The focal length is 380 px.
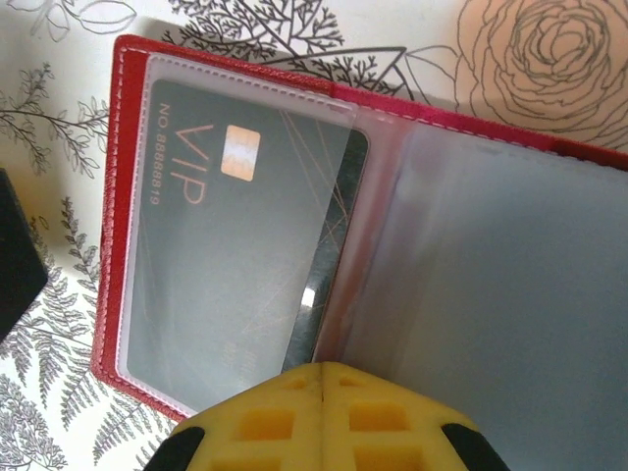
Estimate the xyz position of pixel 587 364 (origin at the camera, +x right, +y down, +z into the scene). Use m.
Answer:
(0.051, 0.024, 0.071)

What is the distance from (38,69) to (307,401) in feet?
0.410

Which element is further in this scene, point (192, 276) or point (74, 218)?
point (74, 218)

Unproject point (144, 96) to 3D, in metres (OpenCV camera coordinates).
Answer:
(-0.043, -0.035, 0.095)

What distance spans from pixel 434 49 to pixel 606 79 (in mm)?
30

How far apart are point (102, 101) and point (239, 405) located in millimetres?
93

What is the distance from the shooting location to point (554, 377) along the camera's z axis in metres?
0.073

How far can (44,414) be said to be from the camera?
15.2 cm

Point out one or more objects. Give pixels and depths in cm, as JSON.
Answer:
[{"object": "VIP credit card", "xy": [227, 266], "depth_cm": 9.6}, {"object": "red card holder", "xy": [106, 196], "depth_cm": 10.8}]

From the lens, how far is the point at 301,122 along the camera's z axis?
8.1 centimetres

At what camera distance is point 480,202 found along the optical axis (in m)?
0.071

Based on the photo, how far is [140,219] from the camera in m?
0.104

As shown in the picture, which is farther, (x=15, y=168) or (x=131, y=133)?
(x=15, y=168)

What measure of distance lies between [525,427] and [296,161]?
0.238ft

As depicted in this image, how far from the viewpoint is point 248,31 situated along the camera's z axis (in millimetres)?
89

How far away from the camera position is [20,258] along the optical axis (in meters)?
0.107

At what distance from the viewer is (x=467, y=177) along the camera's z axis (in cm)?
7.1

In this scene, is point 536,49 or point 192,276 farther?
point 192,276
